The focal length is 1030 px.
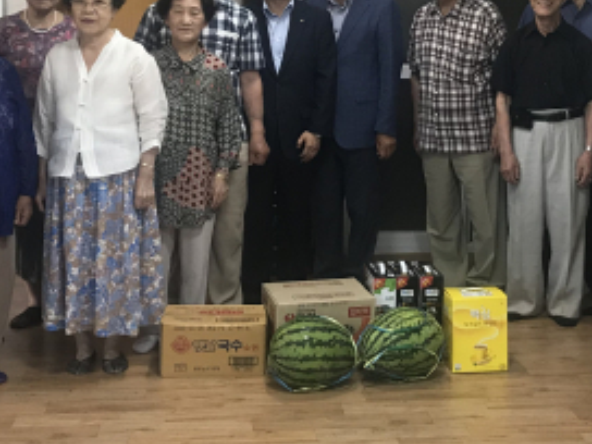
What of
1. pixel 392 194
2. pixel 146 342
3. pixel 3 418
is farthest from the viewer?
pixel 392 194

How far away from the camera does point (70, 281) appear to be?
3.55 meters

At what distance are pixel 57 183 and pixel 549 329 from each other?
204 centimetres

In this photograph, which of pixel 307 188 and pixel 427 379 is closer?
pixel 427 379

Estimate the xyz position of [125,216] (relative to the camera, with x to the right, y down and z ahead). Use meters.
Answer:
(-0.58, -0.02, 3.54)

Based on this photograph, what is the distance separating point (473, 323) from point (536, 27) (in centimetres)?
124

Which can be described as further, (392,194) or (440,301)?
(392,194)

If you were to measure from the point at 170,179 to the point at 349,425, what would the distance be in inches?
42.7

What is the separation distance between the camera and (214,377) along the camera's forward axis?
368 centimetres

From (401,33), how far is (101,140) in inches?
59.0

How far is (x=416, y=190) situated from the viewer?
17.9ft

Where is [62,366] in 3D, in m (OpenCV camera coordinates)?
(-0.83, 0.51, 3.82)

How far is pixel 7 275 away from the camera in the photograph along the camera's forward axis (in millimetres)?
3552

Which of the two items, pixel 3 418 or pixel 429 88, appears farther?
pixel 429 88

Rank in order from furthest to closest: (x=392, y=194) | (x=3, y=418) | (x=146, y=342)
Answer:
(x=392, y=194) → (x=146, y=342) → (x=3, y=418)

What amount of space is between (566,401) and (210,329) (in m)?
1.23

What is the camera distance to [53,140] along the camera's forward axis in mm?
3517

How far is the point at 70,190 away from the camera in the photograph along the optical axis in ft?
11.5

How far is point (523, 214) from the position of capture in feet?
13.8

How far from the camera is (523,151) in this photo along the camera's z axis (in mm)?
4153

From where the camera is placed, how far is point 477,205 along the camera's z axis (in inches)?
169

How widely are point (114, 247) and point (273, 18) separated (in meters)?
1.24

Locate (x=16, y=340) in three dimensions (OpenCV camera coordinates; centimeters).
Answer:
(-107, 45, 410)
